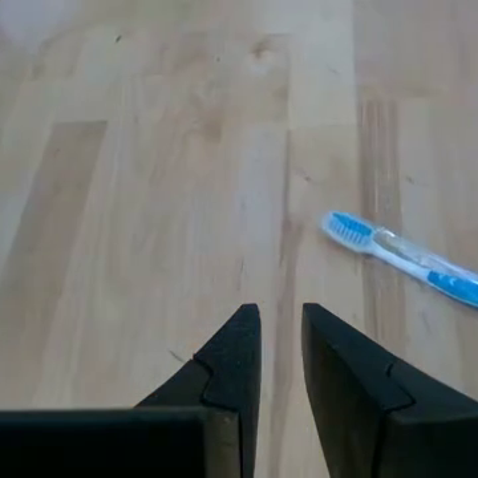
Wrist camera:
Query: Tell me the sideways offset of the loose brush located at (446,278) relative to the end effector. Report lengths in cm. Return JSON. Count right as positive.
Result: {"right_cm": 10.3}
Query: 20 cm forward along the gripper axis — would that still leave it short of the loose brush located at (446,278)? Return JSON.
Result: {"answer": false}
